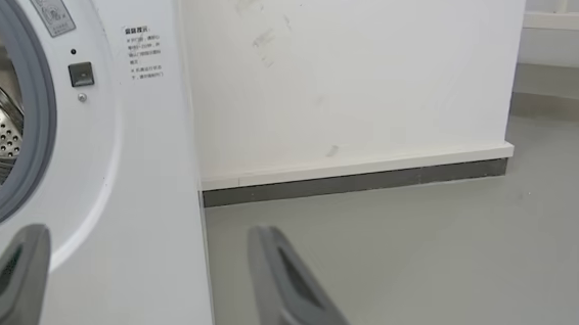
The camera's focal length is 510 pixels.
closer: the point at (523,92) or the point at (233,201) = the point at (233,201)
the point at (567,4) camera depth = 157.7 cm
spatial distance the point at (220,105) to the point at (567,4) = 99.6 cm
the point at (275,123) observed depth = 115.0 cm
